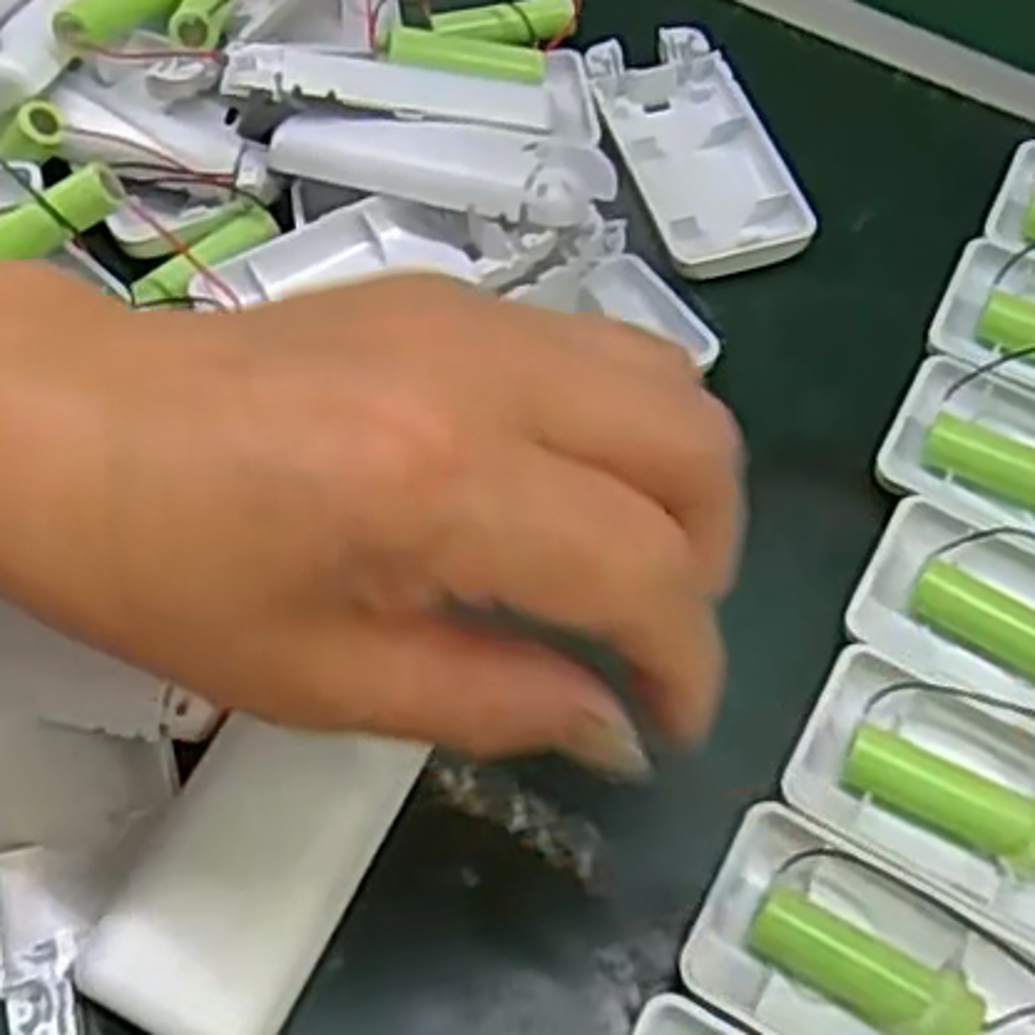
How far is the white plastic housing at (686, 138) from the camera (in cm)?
44.2
